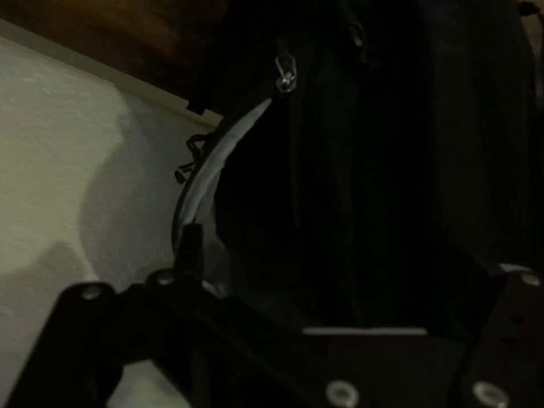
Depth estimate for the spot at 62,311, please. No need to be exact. Somewhere near 0.10 meters.
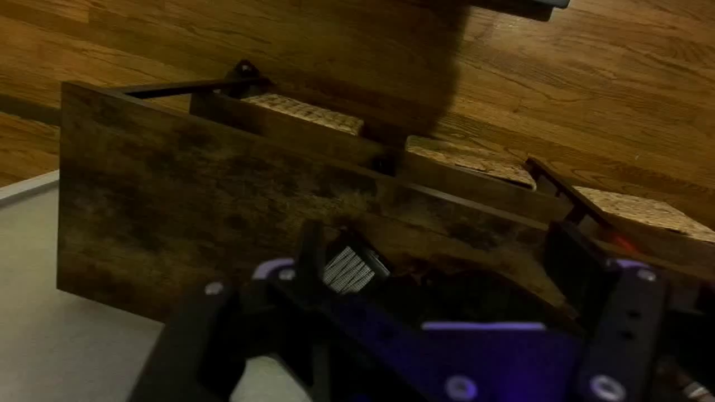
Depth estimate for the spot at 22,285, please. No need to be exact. Somewhere near 0.72 meters.
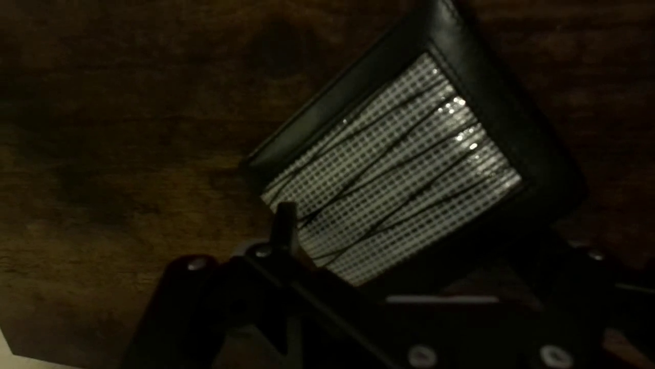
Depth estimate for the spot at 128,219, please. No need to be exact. Somewhere near 0.23 meters.
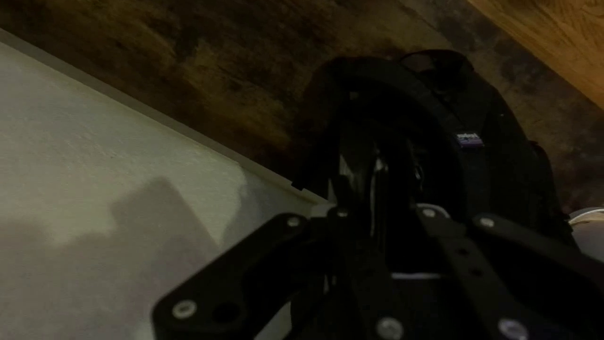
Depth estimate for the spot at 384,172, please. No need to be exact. Somewhere near 0.13 meters.
